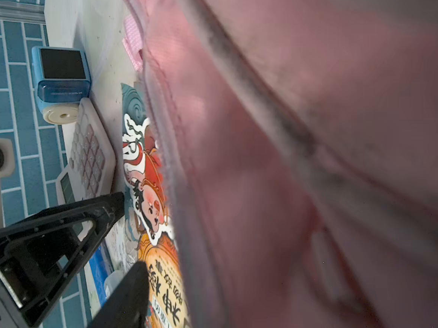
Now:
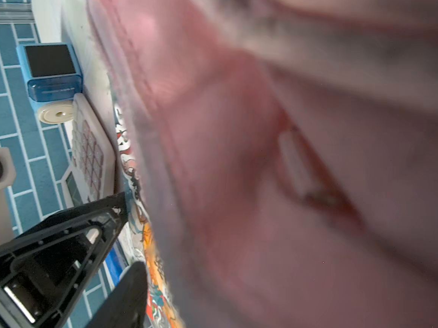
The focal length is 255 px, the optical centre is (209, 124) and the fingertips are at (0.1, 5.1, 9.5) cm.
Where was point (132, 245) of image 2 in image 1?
[124, 251]
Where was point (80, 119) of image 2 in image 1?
[84, 122]
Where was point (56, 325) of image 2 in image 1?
[42, 312]
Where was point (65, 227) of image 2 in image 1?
[61, 217]
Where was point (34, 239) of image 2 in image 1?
[29, 226]
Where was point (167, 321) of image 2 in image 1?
out of view
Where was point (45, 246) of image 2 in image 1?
[40, 233]
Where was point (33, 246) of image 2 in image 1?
[28, 232]
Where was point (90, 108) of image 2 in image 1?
[95, 113]
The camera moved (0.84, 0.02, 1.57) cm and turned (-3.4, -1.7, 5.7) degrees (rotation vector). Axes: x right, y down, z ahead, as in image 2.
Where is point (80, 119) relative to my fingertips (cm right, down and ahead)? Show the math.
Same point in image 1: (84, 122)
Lens distortion: small
Corrected for the turn = (84, 122) rotated by (3.4, 1.7, -5.7) degrees = (93, 119)
Disparity in x = 93 - 80 = 13 px
Pixels from centre = 93 - 209 = -116 px
Depth = (focal length · move right - pixels from centre · move ahead) / disparity = (255 · 0.84 - (-116) · 1.57) / 13 = (214.2 - (-182.12)) / 13 = 396.32 / 13 = 30.5 cm
Right of the camera ≈ -15.6 cm
Down from the camera ≈ -0.6 cm
From the fingertips = (right, down, depth) - fingertips = (-15.6, -0.6, 30.5) - (0.1, 5.1, 9.5) = (-15.7, -5.7, 21.0) cm
Is that point where the fingertips would close? no
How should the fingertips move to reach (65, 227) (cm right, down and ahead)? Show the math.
Same point in image 1: (61, 217)
Lens distortion: small, but non-square pixels can throw off triangulation
Depth by eye ≈ 20.4 cm
Right of the camera ≈ -11.6 cm
Down from the camera ≈ 7.7 cm
From the fingertips = (right, down, depth) - fingertips = (-11.6, 7.7, 20.4) - (0.1, 5.1, 9.5) = (-11.7, 2.6, 10.9) cm
Is that point where the fingertips would close? no
